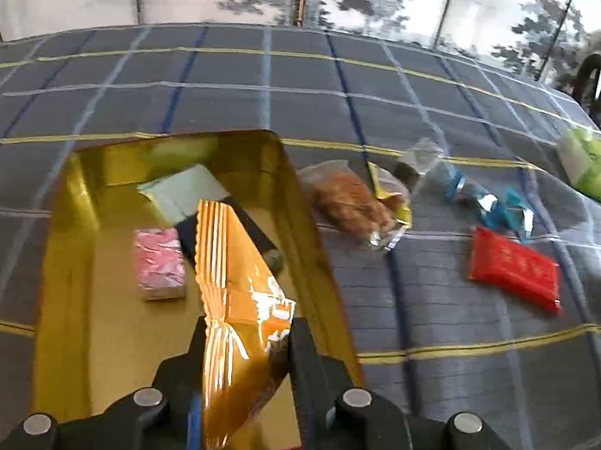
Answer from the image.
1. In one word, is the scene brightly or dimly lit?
Brightly
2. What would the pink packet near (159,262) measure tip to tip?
53 millimeters
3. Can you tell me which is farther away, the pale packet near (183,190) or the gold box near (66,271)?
the pale packet
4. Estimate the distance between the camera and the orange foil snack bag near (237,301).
110 millimeters
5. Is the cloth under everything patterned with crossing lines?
Yes, it is
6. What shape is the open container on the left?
Rectangular
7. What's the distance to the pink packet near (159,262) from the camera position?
250 millimeters
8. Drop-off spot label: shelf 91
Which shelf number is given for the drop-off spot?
The drop-off spot is shelf 91.
